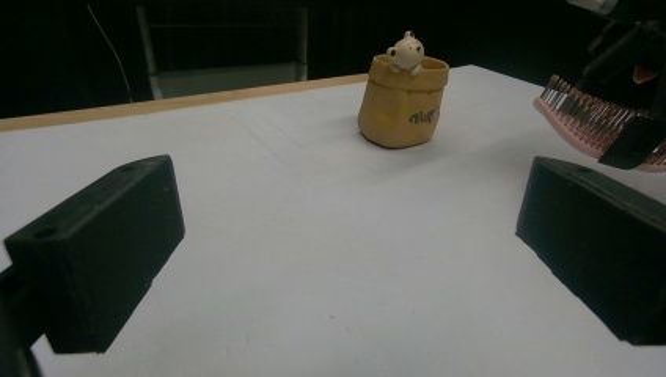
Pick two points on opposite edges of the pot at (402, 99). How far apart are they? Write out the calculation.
True span ≈ 7.5 cm
Edges: (391, 149), (409, 70)
Apparent span = sqrt((409 - 391)^2 + (149 - 70)^2) = 81 px
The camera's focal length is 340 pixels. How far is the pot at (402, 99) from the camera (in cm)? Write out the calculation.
Distance from the camera = focal length * true span / apparent span = 340 * 7.5 / 81 = 31.5 cm
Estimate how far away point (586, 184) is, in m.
0.07
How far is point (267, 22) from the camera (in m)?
1.66
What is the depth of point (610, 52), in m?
0.27
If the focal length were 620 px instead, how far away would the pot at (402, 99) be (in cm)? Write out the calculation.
Distance from the camera = focal length * true span / apparent span = 620 * 7.5 / 81 = 57.4 cm
